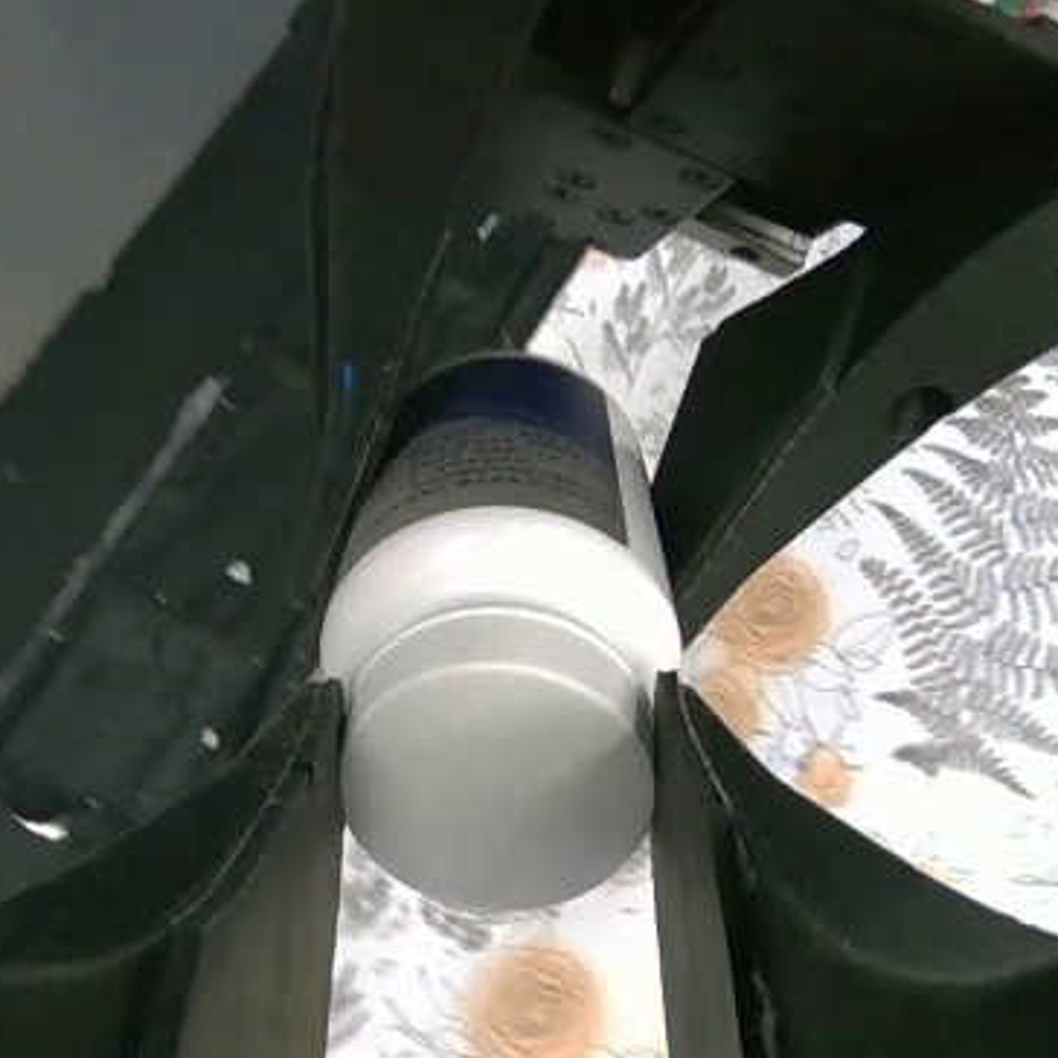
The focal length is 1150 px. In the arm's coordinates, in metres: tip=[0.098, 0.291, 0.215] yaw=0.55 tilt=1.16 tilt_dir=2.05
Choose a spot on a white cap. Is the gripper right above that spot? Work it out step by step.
White cap: pixel (498, 783)
Going straight down, the gripper lands at: (504, 711)
Offset right in the image ≈ -0.002 m
Offset up in the image ≈ -0.011 m
Image right, in the arm's axes = (cos(yaw), sin(yaw)) = (cos(0.55), sin(0.55)) = (0.853, 0.523)
Image up, in the arm's axes = (-sin(yaw), cos(yaw)) = (-0.523, 0.853)
Move = offset right · image right + offset up · image up = -0.002 · (0.853, 0.523) + (-0.011) · (-0.523, 0.853) = (0.004, -0.010) m
New position = tip + move = (0.098, 0.291) + (0.004, -0.010) = (0.102, 0.281) m
Length of the move = √(0.004² + (-0.010)²) = 0.011 m
Lined up (within 0.02 m)? 0.011 < 0.02, so yes
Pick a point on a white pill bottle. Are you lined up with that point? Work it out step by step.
White pill bottle: pixel (498, 637)
Going straight down, the gripper lands at: (504, 711)
Offset right in the image ≈ -0.004 m
Offset up in the image ≈ 0.006 m
Image right, in the arm's axes = (cos(yaw), sin(yaw)) = (cos(0.55), sin(0.55)) = (0.853, 0.523)
Image up, in the arm's axes = (-sin(yaw), cos(yaw)) = (-0.523, 0.853)
Move = offset right · image right + offset up · image up = -0.004 · (0.853, 0.523) + 0.006 · (-0.523, 0.853) = (-0.007, 0.003) m
New position = tip + move = (0.098, 0.291) + (-0.007, 0.003) = (0.091, 0.294) m
Length of the move = √((-0.007)² + 0.003²) = 0.008 m
Lined up (within 0.02 m)? 0.008 < 0.02, so yes
